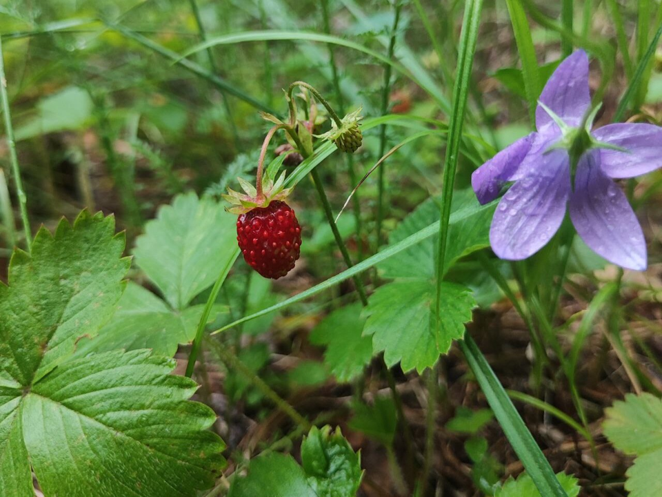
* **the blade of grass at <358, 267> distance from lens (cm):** 13
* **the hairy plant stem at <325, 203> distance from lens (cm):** 13
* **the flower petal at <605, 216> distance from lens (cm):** 12
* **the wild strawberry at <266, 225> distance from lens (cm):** 12
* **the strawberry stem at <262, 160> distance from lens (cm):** 12
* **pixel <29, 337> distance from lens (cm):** 13
